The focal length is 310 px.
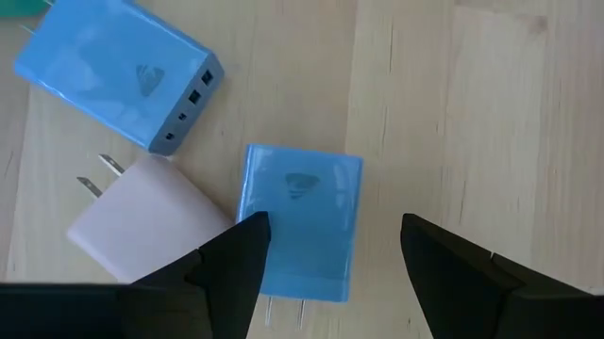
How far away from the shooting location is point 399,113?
0.441 feet

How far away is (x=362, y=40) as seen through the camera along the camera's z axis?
0.134 m

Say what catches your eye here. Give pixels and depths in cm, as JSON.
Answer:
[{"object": "light blue flat charger", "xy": [301, 221], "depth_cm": 10.3}]

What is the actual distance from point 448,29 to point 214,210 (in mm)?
128

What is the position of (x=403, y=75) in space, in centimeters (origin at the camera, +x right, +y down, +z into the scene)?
(4.4, -4.3, 13.5)

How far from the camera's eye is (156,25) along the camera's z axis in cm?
10.1

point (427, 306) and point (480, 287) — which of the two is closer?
point (480, 287)

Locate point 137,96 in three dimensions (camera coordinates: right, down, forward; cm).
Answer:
(-5.6, -2.6, 10.2)

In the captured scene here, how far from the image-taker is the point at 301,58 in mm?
132

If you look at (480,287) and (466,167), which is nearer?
(480,287)

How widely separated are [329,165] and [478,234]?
0.083 m

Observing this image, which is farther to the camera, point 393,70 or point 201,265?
point 393,70

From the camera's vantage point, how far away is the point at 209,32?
0.129 metres

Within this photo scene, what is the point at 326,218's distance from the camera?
103mm

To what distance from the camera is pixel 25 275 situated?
124 millimetres

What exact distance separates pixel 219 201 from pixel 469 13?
13.9 centimetres

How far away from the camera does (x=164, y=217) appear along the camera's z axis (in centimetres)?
10.3

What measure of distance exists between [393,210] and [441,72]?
0.214 feet
